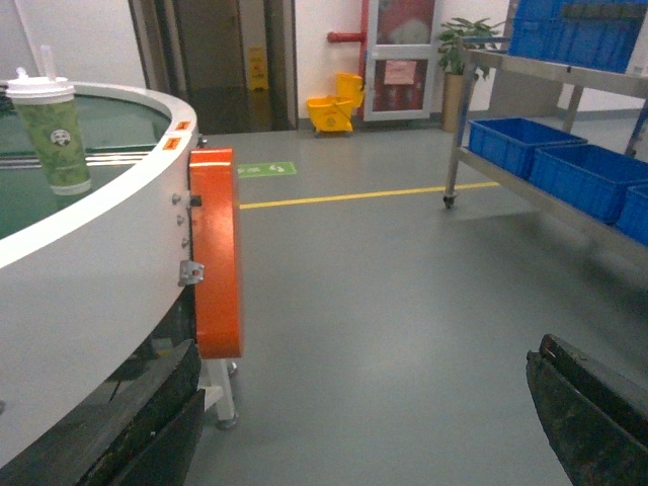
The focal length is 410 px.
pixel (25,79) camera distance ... 63 centimetres.
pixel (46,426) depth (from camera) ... 50 centimetres.
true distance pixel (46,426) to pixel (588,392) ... 62 centimetres.
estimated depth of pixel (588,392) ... 8 centimetres.
